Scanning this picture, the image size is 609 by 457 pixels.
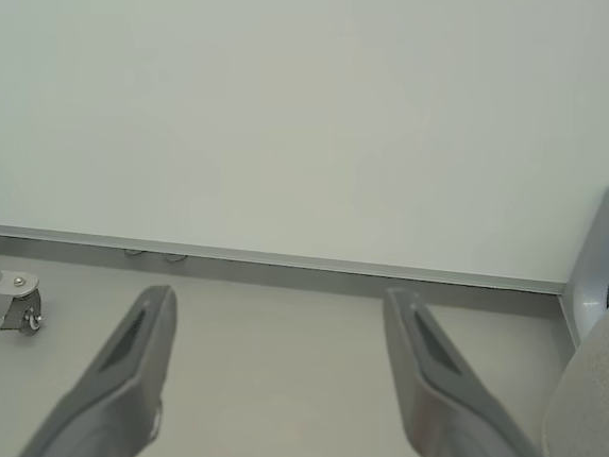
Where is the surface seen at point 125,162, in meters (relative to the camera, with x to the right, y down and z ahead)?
(-0.249, -0.093, 0.727)

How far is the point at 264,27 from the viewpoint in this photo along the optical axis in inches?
23.83

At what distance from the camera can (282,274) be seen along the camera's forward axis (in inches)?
33.92

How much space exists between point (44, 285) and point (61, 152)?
24.3 centimetres

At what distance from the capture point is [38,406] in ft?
2.083

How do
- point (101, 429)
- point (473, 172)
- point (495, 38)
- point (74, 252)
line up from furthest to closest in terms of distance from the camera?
point (74, 252), point (473, 172), point (495, 38), point (101, 429)

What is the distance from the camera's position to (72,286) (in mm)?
839

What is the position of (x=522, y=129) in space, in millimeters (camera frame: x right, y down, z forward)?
(241, -109, 623)

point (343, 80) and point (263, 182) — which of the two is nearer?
point (343, 80)

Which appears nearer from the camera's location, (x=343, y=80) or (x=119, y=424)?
(x=119, y=424)

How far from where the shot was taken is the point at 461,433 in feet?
0.241

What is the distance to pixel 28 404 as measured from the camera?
0.640 m

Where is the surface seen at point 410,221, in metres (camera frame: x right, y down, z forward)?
(0.137, -0.009, 0.707)

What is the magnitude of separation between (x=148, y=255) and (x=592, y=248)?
674 millimetres

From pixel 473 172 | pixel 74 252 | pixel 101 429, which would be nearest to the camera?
pixel 101 429

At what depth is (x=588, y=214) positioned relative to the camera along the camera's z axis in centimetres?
66.3

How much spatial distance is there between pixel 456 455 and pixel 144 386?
0.163 feet

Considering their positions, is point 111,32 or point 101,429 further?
point 111,32

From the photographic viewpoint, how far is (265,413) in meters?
0.634

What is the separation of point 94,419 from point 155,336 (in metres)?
0.023

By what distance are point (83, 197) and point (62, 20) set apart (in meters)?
0.246

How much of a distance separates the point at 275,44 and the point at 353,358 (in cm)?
40.6

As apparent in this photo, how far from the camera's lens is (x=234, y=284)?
84.3cm
